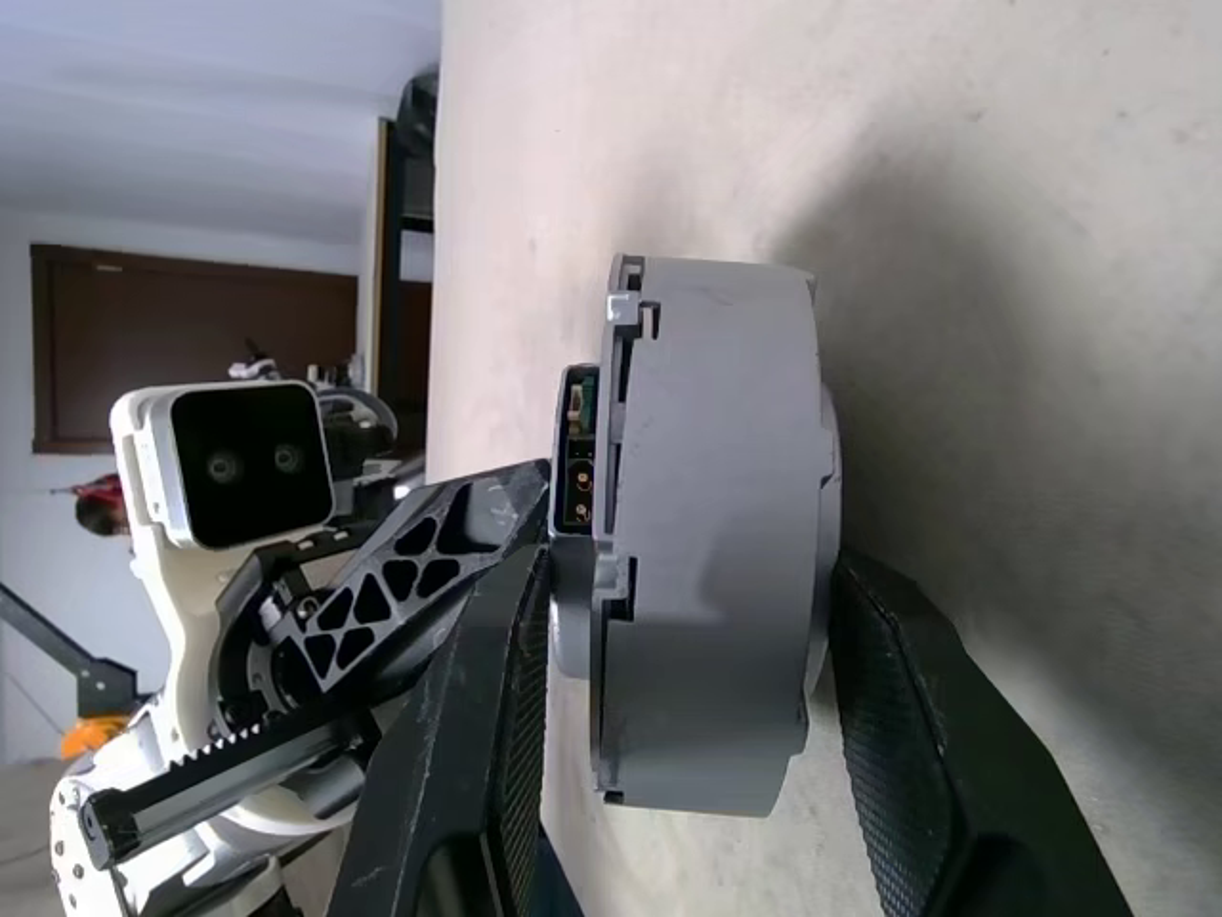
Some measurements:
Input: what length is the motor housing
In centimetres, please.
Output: 7.5 cm
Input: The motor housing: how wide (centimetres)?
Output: 3.5 cm
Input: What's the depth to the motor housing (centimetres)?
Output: 8.2 cm
